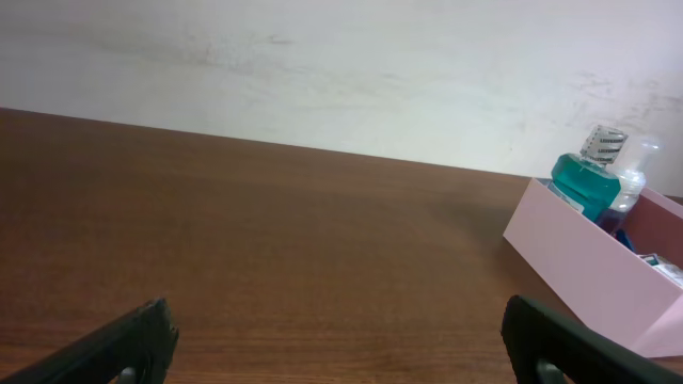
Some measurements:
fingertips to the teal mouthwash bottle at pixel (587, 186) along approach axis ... 27 centimetres
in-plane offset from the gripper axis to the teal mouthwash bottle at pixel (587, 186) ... right 27 centimetres, down 9 centimetres
